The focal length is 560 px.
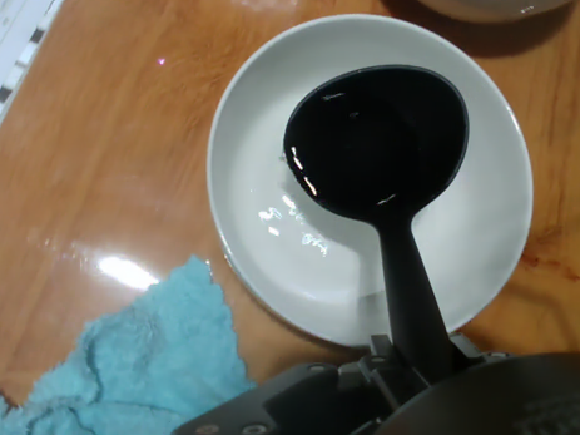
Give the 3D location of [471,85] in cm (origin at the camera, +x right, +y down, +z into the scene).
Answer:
(10.6, -7.7, 32.6)

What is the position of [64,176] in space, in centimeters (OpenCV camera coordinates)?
(-13.9, -2.5, 35.9)

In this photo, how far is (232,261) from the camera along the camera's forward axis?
0.925 feet

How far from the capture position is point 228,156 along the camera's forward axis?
1.054ft

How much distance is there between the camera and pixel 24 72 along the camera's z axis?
368mm

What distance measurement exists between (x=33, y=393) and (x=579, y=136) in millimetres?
407

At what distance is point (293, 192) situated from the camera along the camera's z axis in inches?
14.36

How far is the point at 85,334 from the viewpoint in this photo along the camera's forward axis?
318 mm

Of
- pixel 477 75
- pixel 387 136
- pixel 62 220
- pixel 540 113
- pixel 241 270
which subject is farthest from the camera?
pixel 540 113

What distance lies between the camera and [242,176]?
0.34 m

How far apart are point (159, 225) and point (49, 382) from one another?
0.357 feet

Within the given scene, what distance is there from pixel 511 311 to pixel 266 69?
9.20 inches

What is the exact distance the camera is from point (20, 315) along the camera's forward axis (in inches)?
13.40

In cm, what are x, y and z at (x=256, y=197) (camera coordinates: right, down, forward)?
(-2.1, -1.2, 35.2)

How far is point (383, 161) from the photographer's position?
0.24 m

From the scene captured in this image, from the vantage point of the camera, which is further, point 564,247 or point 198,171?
point 564,247

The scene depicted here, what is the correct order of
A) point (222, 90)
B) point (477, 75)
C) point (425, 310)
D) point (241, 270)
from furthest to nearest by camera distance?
point (222, 90), point (477, 75), point (241, 270), point (425, 310)

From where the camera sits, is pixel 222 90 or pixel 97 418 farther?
pixel 222 90

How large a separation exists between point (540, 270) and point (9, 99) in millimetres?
371

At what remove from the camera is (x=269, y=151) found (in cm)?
35.8

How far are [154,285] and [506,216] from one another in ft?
0.70

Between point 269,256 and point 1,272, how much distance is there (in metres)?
0.16

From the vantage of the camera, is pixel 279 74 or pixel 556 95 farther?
pixel 556 95
